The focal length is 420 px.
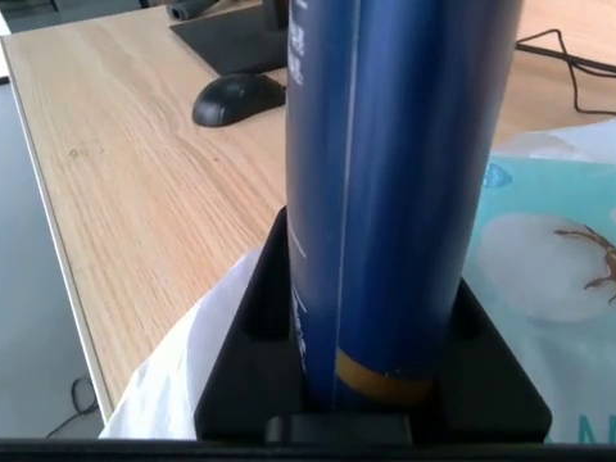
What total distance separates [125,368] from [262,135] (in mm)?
209

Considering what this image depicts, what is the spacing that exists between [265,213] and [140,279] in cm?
8.3

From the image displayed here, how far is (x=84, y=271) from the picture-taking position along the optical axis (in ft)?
0.788

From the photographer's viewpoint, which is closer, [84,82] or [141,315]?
[141,315]

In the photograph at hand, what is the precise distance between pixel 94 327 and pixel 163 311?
0.111 feet

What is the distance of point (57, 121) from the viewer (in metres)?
0.377

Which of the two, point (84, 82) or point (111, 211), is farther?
point (84, 82)

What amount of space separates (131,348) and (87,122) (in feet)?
0.827

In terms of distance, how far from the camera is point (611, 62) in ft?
1.290

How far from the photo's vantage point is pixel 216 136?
34.4cm

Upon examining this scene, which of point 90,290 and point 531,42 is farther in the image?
point 531,42

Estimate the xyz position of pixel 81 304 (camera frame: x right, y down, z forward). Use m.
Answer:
(-0.119, 0.039, 0.224)

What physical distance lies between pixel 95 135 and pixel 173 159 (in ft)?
0.283

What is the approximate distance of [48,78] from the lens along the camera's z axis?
1.471ft

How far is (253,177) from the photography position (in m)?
0.299

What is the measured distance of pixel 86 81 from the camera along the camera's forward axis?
0.440 meters

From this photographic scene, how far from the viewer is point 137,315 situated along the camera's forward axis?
0.709 feet

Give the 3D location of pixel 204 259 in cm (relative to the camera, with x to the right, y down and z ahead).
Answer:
(-5.9, 1.7, 24.3)

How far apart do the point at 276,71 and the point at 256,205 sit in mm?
229

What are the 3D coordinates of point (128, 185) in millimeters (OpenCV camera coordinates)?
(-125, -32, 299)

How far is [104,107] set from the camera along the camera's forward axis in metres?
0.392
